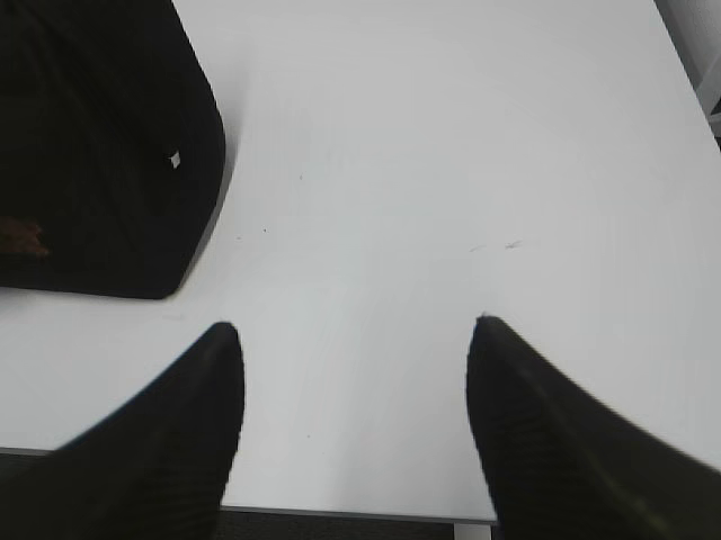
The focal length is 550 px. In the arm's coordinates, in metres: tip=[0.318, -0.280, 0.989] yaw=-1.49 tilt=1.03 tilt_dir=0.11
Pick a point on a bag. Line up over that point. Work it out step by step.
Bag: pixel (114, 141)
Spot straight below the gripper: (367, 525)
Error right in the picture ~ -0.136 m
Error up in the picture ~ 0.180 m
Picture right, in the arm's axes = (cos(yaw), sin(yaw)) = (cos(-1.49), sin(-1.49)) = (0.081, -0.997)
Picture up, in the arm's axes = (-sin(yaw), cos(yaw)) = (0.997, 0.081)
Move = error right * picture right + error up * picture up = -0.136 * (0.081, -0.997) + 0.180 * (0.997, 0.081) = (0.168, 0.150) m
New position = tip + move = (0.318, -0.280) + (0.168, 0.150) = (0.486, -0.130) m
Distance to move = sqrt(0.168**2 + 0.150**2) = 0.225 m
Lined up to begin with (within 0.02 m)? 0.225 >= 0.02, so no
